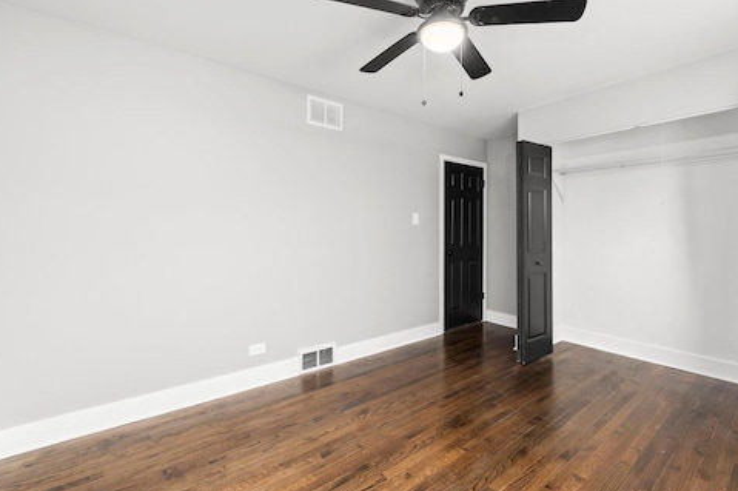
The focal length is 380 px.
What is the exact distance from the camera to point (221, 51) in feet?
9.71

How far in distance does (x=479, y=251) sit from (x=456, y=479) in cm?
357

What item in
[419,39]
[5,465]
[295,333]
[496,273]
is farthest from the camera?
[496,273]

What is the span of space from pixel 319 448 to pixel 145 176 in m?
2.21

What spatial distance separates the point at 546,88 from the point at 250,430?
3669 millimetres

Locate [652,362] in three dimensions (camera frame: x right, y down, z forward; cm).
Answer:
(278, 114, 345)

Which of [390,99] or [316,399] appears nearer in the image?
[316,399]

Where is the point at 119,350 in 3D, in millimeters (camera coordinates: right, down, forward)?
(-1670, 710, 2819)

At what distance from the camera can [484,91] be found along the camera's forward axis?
3.46 meters

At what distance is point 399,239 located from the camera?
438 centimetres

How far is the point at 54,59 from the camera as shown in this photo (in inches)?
102

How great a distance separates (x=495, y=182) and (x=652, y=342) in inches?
106

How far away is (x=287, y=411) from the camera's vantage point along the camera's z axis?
2905 mm

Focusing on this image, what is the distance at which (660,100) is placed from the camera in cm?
286

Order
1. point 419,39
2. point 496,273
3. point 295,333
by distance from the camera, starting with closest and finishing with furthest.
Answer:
point 419,39 < point 295,333 < point 496,273

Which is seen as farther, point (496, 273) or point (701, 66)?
point (496, 273)

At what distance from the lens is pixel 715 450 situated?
2089 mm

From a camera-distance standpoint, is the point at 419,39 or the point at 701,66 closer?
the point at 419,39

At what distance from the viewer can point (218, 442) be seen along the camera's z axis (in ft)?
8.32

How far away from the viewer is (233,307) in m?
3.28

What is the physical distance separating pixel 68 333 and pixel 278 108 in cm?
223

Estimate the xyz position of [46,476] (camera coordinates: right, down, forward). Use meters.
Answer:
(-1.70, 1.24, 2.28)

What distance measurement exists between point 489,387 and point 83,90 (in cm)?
363
